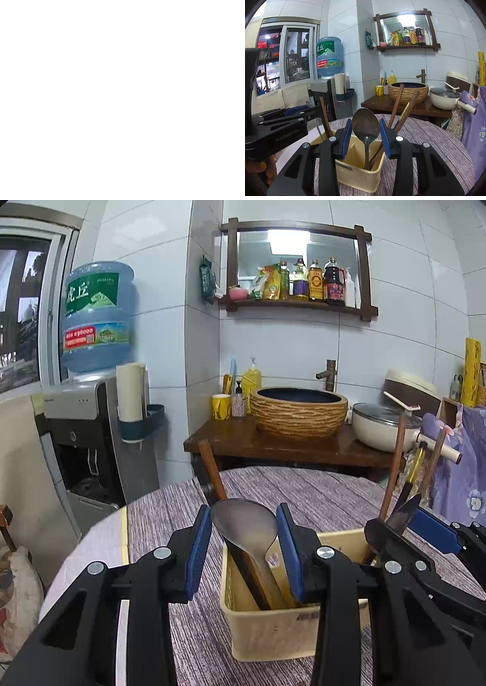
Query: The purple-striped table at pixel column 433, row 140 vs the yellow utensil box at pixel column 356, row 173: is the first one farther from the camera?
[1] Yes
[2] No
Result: 1
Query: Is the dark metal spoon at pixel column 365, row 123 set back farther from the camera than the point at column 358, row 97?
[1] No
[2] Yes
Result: 1
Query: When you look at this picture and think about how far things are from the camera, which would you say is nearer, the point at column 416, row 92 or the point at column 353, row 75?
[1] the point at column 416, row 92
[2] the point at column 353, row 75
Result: 1
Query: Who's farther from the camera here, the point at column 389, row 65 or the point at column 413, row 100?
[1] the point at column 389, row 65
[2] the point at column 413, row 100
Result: 1
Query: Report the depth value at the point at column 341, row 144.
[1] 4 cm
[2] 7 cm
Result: 2
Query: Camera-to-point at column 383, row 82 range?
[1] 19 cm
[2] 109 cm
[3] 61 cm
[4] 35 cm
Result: 2
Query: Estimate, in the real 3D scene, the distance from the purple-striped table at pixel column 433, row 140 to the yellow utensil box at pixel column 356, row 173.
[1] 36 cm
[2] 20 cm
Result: 1
